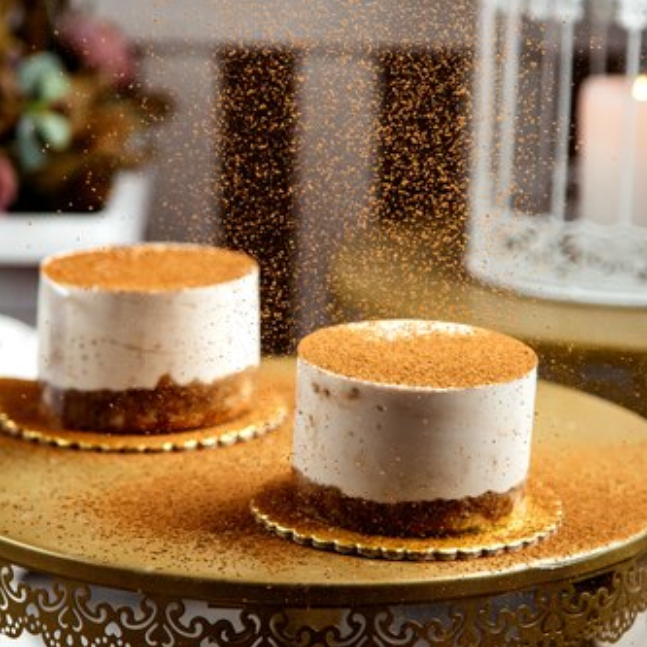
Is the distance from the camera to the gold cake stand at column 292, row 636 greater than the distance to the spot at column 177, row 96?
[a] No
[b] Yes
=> a
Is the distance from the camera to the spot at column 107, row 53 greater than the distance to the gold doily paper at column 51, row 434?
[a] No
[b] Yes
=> b
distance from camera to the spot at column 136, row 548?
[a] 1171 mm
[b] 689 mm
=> a
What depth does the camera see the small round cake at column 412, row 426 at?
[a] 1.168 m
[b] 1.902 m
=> a
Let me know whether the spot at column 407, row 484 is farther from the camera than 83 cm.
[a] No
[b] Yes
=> b
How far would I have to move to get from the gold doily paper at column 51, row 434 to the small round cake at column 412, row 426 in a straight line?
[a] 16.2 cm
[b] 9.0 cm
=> a
